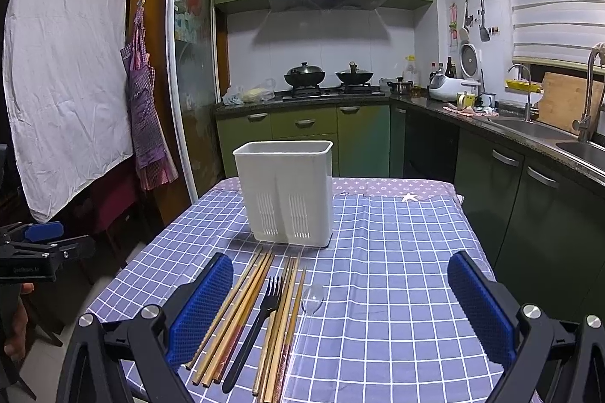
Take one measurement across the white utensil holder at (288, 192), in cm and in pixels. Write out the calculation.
Actual size ≈ 16.6 cm
Edge pixels: (282, 141), (283, 243)
Apparent size = √((283 − 282)² + (243 − 141)²) = 102 px
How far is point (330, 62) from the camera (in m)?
2.174
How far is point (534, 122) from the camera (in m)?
0.991
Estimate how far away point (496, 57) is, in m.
1.328
